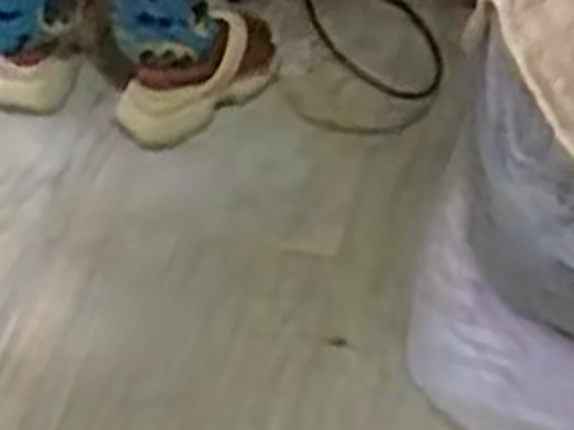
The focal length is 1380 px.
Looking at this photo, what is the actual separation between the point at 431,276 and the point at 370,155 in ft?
1.113

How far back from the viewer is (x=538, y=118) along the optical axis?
57.69 inches

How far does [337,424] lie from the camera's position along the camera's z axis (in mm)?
1651

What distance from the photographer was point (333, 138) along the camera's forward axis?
1.968 m

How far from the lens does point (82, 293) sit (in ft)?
6.097

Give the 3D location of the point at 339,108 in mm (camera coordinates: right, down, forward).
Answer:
(75, -151, 1969)

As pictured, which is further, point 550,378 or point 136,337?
point 136,337

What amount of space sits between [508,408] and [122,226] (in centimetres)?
60.0

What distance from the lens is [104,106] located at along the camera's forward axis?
194.9 cm

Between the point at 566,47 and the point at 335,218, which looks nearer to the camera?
the point at 566,47

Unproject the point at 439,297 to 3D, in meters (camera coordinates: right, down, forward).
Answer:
(0.180, 0.097, 1.629)

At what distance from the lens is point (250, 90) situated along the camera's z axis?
197.8 cm

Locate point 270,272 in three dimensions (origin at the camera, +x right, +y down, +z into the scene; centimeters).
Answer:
(-2.1, 7.5, 178.7)

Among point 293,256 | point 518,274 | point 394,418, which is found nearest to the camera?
point 518,274

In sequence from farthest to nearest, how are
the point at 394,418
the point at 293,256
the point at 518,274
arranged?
the point at 293,256 → the point at 394,418 → the point at 518,274

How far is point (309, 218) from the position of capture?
5.988 ft

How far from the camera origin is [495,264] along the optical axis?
4.864ft

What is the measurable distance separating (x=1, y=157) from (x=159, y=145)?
0.215 m

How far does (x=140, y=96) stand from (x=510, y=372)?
26.81 inches

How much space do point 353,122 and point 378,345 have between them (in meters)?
0.402

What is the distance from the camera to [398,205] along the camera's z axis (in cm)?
178.4

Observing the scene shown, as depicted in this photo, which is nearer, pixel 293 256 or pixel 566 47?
pixel 566 47

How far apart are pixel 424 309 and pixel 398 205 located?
172 mm
